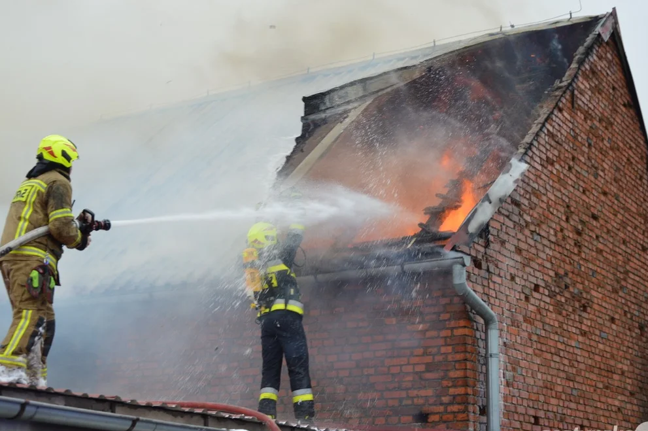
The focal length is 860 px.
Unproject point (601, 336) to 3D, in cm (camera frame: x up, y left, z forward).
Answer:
(-142, -326, 1012)

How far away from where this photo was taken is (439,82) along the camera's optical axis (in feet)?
36.6

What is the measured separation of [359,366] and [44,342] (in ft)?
11.4

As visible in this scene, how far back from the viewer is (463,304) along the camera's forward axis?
7.89 m

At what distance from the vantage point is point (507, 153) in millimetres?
9368

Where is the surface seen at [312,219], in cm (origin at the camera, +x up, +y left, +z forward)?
(-4, 11, 882)

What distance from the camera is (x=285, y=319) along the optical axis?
7.48 m

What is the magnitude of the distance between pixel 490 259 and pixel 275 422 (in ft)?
12.6

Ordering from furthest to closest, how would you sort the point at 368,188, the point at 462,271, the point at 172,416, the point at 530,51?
the point at 530,51 → the point at 368,188 → the point at 462,271 → the point at 172,416

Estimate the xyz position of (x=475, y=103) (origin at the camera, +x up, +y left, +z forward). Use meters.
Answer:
(1.40, -1.89, 10.75)

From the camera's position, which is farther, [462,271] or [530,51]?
[530,51]

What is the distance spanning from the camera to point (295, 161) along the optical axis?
33.8 feet

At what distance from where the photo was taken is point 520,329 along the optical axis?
865 cm

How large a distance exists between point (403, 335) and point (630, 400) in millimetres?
3990

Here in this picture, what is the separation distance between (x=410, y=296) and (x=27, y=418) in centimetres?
482

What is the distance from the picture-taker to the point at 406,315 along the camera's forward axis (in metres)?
8.15

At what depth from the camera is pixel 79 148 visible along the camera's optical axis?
15128mm

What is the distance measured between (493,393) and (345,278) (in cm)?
176

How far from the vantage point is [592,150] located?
10699mm

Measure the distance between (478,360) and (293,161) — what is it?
3.66 metres

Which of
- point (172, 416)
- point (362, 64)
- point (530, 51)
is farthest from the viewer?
point (362, 64)

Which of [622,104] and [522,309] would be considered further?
[622,104]

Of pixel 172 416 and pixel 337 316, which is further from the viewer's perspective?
pixel 337 316
